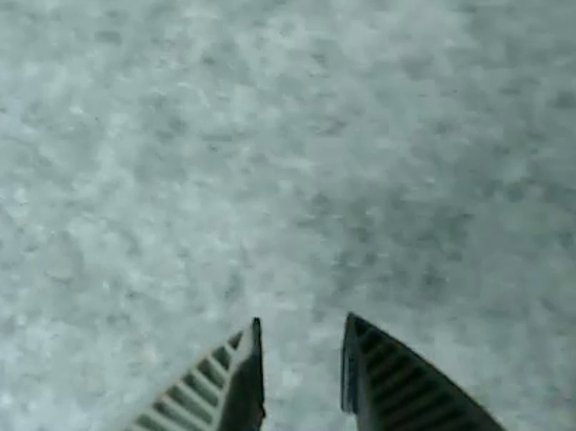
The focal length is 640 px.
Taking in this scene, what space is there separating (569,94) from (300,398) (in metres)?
0.102

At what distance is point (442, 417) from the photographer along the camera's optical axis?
97 millimetres

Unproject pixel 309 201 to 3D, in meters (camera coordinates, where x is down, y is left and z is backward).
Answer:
(-0.003, -0.005, -0.161)

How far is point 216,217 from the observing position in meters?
0.163

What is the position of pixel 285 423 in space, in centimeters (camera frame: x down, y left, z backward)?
(5.4, 0.1, -16.4)

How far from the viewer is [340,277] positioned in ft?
0.529

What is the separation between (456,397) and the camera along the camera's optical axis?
101 millimetres

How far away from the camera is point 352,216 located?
6.31 inches

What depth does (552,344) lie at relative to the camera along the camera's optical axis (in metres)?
0.158

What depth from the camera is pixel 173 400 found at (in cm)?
10.3

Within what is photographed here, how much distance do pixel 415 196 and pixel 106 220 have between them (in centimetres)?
7.7

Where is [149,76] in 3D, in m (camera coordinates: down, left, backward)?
(-0.034, 0.034, -0.164)

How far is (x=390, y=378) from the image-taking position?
0.108 m

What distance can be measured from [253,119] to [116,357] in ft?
0.230

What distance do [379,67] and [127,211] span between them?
0.235ft

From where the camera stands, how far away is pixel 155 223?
16.5cm

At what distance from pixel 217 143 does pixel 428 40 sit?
57 mm

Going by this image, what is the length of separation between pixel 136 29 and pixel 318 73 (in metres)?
0.045
